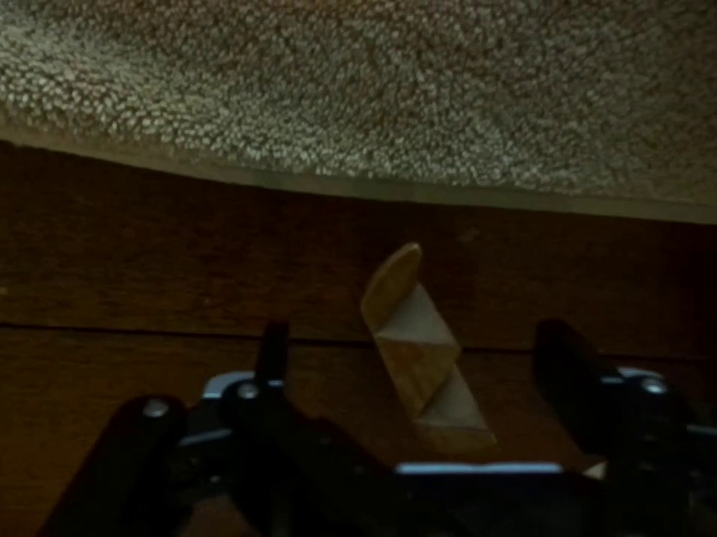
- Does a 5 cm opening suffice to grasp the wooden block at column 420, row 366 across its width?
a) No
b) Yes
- b)
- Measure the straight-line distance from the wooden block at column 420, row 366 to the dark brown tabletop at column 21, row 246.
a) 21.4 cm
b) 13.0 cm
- b)
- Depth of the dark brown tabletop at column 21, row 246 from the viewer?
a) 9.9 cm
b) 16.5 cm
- b)
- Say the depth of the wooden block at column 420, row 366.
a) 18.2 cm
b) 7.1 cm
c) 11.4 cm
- a)
